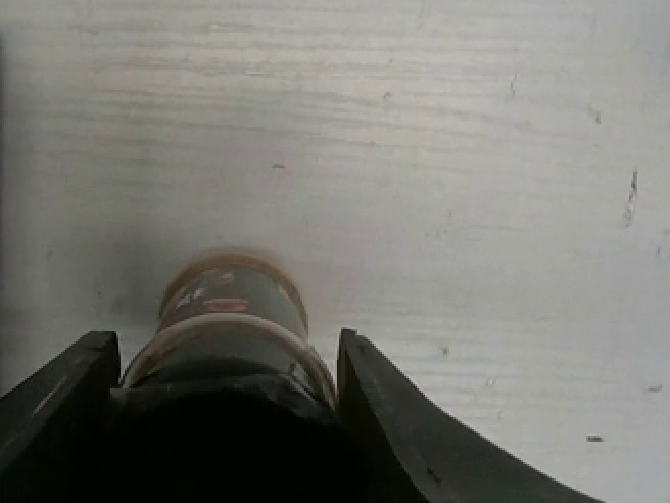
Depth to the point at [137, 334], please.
8.4 in.
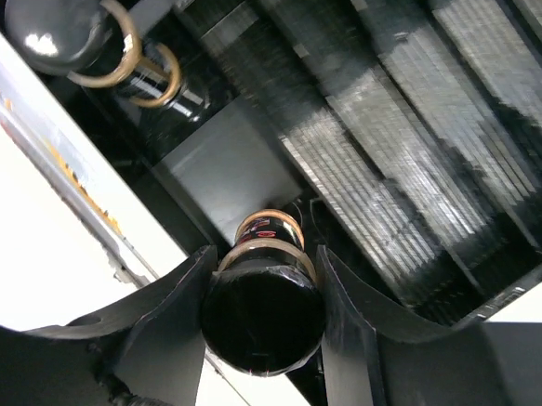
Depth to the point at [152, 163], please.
10.2 in.
